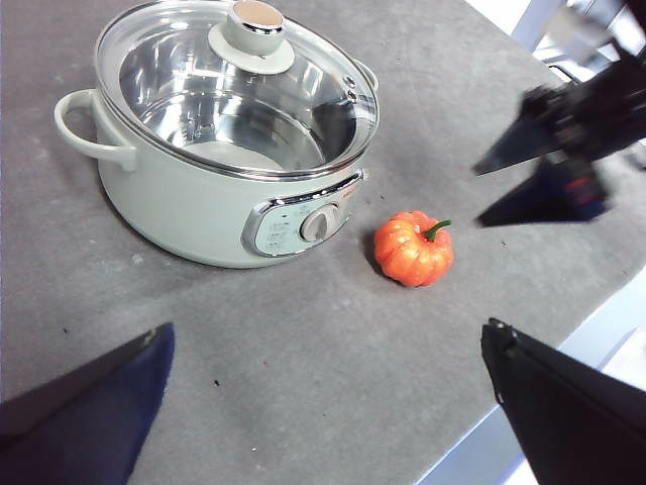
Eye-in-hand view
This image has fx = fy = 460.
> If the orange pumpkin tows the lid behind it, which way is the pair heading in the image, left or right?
right
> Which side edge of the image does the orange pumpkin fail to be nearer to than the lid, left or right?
left
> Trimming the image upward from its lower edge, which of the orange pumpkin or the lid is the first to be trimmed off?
the orange pumpkin
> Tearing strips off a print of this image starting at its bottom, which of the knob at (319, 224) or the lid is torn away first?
the knob
